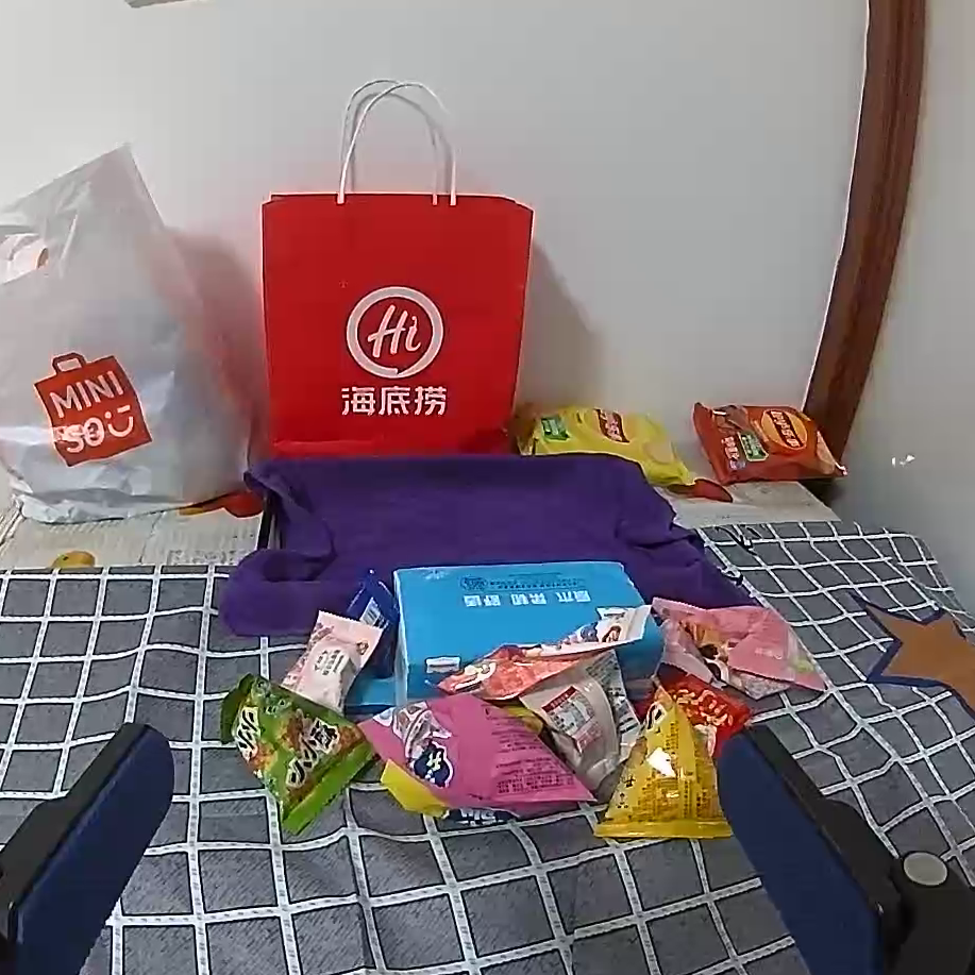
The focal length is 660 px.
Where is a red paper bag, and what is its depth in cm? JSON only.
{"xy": [394, 326], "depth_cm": 55.0}
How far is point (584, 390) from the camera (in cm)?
73.3
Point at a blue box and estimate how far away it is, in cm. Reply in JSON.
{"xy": [511, 619], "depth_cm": 37.8}
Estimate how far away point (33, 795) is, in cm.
29.7
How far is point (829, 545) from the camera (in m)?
0.58
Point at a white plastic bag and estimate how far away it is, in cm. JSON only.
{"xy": [87, 356], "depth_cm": 46.3}
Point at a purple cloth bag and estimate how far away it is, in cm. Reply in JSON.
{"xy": [468, 511], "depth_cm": 58.7}
